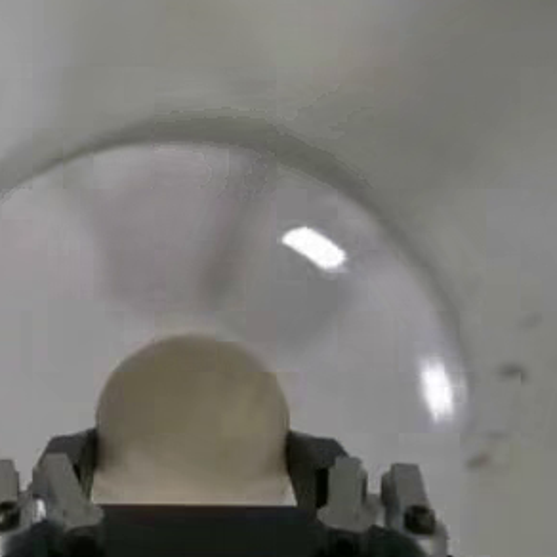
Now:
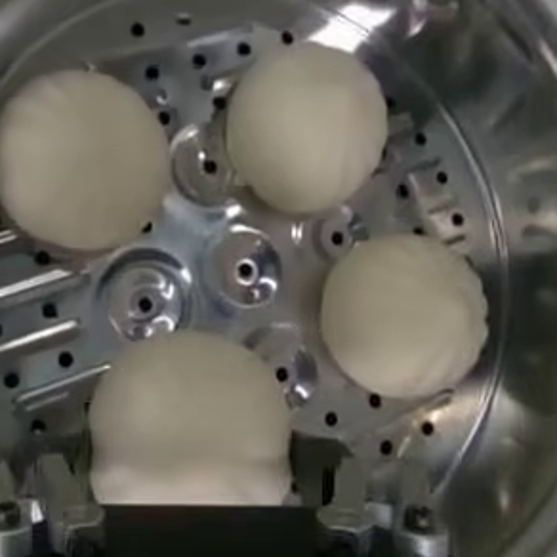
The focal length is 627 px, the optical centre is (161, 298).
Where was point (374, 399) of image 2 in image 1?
out of view
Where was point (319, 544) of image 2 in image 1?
on the gripper
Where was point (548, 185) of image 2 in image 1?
out of view
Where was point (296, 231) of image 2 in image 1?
out of view
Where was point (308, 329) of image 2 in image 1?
out of view
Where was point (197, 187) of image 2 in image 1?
out of view
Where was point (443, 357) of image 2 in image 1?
out of view
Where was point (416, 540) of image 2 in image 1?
on the gripper
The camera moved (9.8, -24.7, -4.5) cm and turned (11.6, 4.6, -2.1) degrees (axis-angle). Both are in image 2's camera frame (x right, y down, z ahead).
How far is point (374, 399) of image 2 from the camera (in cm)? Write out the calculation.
Match in image 1: out of view, so can't triangulate
Estimated depth ≈ 30.3 cm
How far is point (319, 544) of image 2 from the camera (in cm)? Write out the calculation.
Match in image 1: it moves with the camera, so can't triangulate
Estimated depth ≈ 14.8 cm
